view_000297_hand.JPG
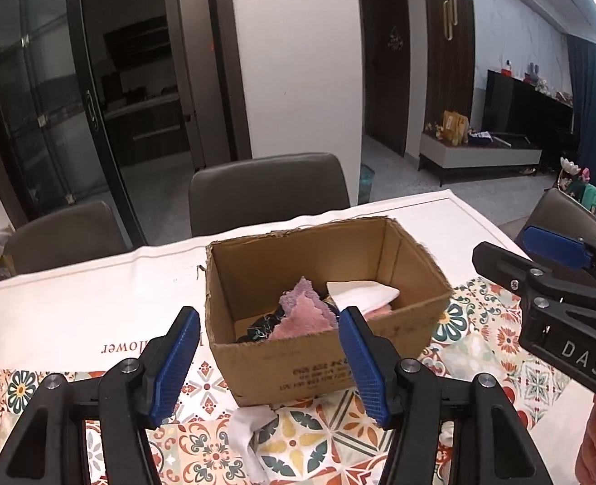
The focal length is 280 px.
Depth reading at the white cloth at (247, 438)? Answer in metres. From the lens, the white cloth at (247, 438) is about 0.232 m away.
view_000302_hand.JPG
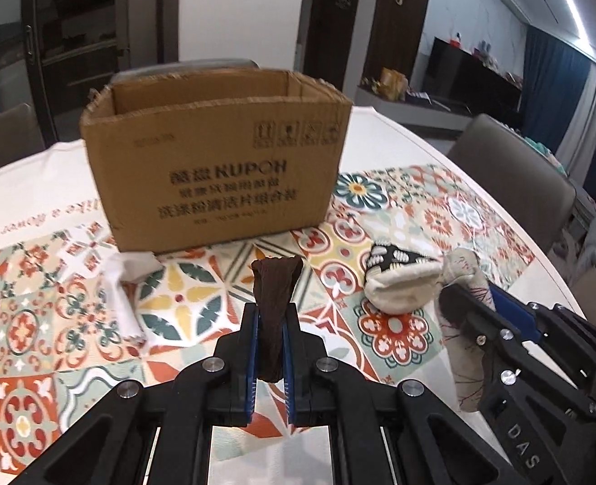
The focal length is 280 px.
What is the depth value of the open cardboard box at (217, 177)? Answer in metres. Looking through the camera, the open cardboard box at (217, 177) is about 0.227 m away.
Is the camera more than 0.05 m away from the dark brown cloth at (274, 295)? yep
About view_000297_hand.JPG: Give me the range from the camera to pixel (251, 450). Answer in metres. From the look of it, pixel (251, 450) is 0.229 m from the camera.
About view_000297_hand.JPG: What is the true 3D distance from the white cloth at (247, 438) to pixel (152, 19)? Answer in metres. Measured point to point, the white cloth at (247, 438) and pixel (152, 19) are 3.602 m apart.
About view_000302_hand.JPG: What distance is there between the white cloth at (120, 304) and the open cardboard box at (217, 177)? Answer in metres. From the white cloth at (120, 304) to the open cardboard box at (217, 177) it is 0.134 m.
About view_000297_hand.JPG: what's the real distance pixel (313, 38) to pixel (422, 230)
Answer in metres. The distance from pixel (313, 38) to pixel (422, 230) is 1.032 m.
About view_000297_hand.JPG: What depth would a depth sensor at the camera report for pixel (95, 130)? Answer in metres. From the lens, pixel (95, 130) is about 1.053 m away.
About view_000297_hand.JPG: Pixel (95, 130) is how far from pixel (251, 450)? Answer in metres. The estimated distance from pixel (95, 130) to pixel (251, 450) is 1.495 m.
